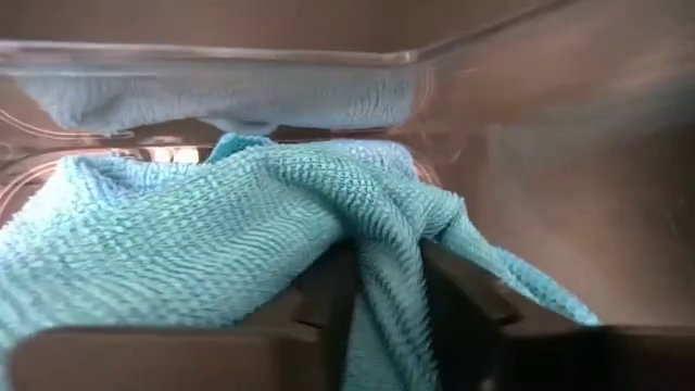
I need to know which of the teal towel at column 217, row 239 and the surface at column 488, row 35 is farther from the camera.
the surface at column 488, row 35
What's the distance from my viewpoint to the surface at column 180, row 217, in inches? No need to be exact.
about 3 in
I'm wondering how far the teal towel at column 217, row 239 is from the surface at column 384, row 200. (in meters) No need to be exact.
about 0.04 m
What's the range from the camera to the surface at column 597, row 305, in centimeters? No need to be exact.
about 17 cm
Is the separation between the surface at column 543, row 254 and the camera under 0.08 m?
no
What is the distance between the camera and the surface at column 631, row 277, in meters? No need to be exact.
about 0.17 m
